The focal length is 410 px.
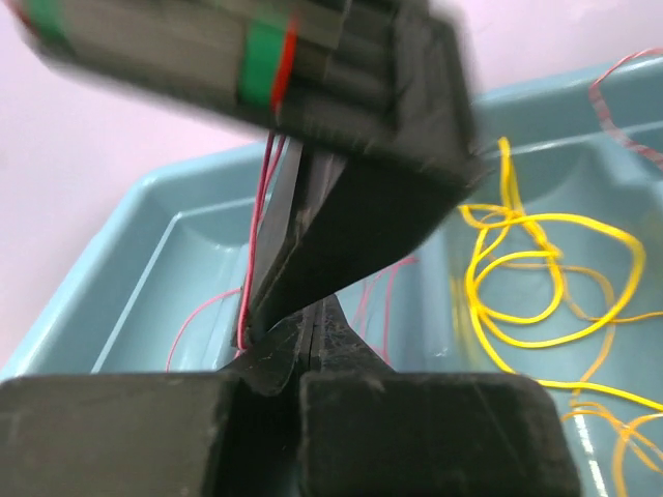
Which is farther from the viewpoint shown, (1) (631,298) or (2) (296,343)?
(1) (631,298)

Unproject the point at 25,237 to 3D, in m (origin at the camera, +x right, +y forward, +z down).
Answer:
(-0.237, 0.307, -0.013)

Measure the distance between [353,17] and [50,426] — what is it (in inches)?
2.86

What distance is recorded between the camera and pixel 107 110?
35.4 cm

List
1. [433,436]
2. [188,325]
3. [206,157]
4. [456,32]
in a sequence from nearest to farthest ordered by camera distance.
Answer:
[433,436] < [456,32] < [188,325] < [206,157]

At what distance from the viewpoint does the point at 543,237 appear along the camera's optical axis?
0.287m

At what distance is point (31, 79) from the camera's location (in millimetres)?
301

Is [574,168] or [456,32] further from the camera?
[574,168]

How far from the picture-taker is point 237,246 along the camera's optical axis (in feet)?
1.274

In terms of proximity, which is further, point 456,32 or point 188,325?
point 188,325

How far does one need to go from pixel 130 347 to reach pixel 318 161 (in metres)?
0.287

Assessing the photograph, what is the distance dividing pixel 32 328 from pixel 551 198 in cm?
37.3

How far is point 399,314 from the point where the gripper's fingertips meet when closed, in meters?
0.149

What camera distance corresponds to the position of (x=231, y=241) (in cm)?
38.7

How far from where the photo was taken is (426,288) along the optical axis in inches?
8.30

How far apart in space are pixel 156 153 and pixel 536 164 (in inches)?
13.57

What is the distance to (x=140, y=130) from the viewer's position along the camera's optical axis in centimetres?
38.5

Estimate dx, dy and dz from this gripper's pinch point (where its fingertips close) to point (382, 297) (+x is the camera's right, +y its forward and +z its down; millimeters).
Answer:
(42, 151, 16)

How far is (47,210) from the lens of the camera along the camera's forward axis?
1.048 ft

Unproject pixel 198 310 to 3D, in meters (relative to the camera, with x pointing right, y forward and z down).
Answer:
(-0.113, 0.337, 0.046)

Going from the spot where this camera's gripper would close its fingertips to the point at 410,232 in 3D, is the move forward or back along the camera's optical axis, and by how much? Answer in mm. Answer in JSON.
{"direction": "back", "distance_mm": 84}

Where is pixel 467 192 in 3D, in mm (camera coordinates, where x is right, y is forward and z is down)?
(19, 58, -9)

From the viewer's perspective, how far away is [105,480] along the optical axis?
0.096 feet

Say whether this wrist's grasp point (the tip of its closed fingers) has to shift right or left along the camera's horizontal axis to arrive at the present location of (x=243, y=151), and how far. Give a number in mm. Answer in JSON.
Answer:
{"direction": "left", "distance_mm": 69}

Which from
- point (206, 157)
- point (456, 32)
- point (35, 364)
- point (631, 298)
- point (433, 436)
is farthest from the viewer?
point (206, 157)

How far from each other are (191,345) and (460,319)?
0.206m

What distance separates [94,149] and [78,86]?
0.051m
